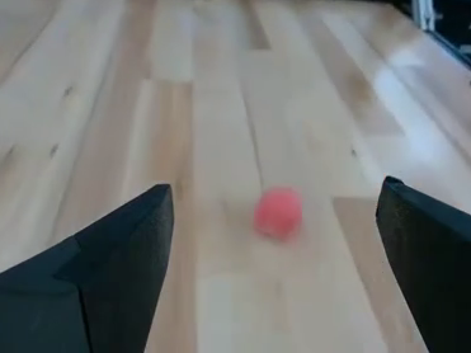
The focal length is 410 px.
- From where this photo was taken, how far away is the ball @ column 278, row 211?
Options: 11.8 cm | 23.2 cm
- 23.2 cm
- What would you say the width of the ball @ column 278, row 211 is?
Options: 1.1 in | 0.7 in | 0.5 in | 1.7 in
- 1.1 in
